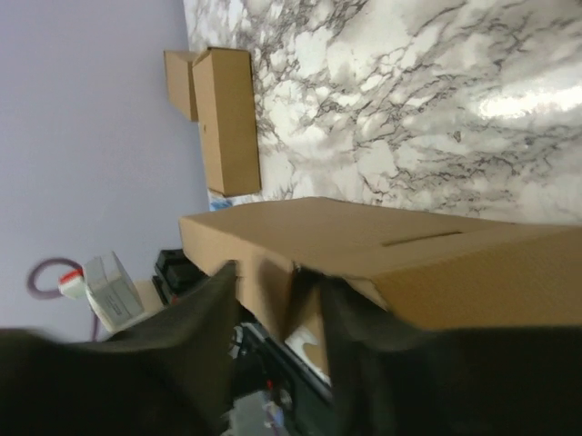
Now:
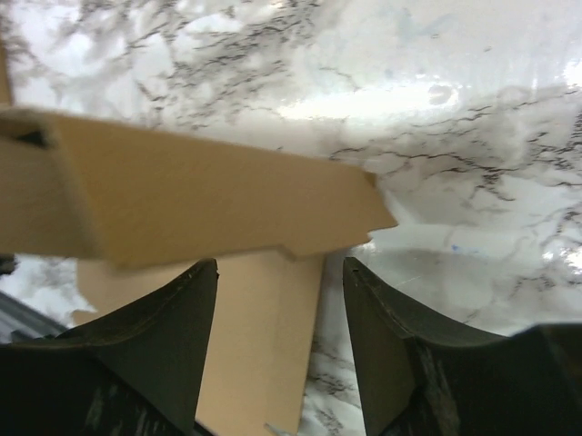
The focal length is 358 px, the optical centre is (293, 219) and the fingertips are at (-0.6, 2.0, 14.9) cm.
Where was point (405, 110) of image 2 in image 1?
out of view
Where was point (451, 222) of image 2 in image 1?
out of view
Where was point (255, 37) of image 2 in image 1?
[482, 164]
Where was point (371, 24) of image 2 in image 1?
out of view
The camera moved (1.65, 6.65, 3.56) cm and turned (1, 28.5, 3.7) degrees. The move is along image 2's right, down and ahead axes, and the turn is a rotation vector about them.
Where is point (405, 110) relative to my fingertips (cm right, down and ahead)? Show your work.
In image 1: out of view, so can't triangulate
Estimated depth ≈ 15.5 cm
Right of the camera = (x − centre x) × depth / focal length = (405 − 293) × 15.5 / 358 = 4.8 cm
Down from the camera = (y − centre y) × depth / focal length = (110 − 219) × 15.5 / 358 = -4.7 cm
Offset = (right, down, depth) − fingertips = (4.8, -4.7, 15.5) − (-0.6, 2.0, 14.9) = (5.4, -6.7, 0.6) cm
Between the fingers? no
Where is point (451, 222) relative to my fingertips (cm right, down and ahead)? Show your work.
In image 1: out of view, so can't triangulate
Estimated depth ≈ 15.3 cm
Right of the camera = (x − centre x) × depth / focal length = (451 − 293) × 15.3 / 358 = 6.8 cm
Down from the camera = (y − centre y) × depth / focal length = (222 − 219) × 15.3 / 358 = 0.1 cm
Offset = (right, down, depth) − fingertips = (6.8, 0.1, 15.3) − (-0.6, 2.0, 14.9) = (7.4, -1.9, 0.4) cm
Between the fingers? no
